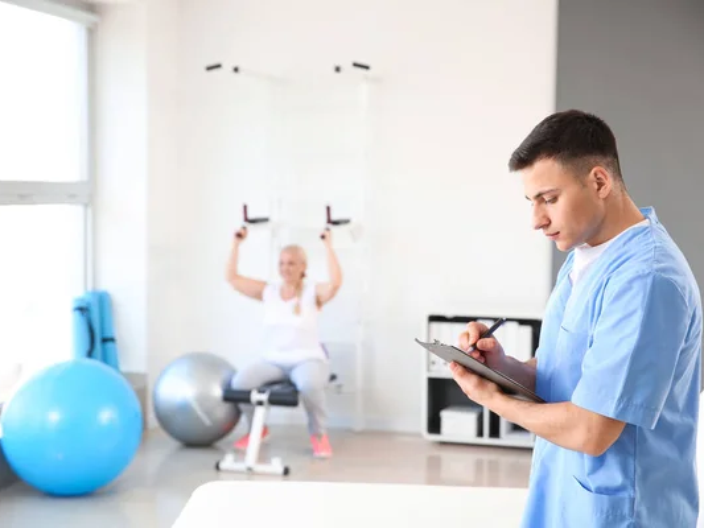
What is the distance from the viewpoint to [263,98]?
593 centimetres

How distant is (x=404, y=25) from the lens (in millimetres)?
5743

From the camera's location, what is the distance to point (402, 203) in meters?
5.81

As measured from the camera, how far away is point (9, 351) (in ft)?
16.3

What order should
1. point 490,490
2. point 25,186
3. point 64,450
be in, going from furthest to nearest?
point 25,186 → point 64,450 → point 490,490

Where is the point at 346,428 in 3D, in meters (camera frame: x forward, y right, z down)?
(5.88, -0.03, 0.94)

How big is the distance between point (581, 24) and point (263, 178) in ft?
6.48

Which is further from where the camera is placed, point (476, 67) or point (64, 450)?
point (476, 67)

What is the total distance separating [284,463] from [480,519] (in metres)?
2.72

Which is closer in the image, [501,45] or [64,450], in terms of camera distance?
[64,450]

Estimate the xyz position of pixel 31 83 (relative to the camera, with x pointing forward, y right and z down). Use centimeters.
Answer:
(517, -162, -91)

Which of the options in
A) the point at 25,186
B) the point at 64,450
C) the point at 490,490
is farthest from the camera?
the point at 25,186

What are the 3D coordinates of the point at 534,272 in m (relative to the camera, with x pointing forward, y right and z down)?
(5.65, 1.00, 0.05)

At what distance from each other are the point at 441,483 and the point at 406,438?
938mm

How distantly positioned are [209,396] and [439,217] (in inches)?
65.5

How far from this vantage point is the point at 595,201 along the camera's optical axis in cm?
181

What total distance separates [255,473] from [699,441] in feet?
9.60

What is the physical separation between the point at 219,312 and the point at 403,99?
1640 mm

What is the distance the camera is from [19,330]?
5.04 metres

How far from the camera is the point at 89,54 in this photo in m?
5.61

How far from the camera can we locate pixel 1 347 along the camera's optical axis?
192 inches

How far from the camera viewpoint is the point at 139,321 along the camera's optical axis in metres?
5.66
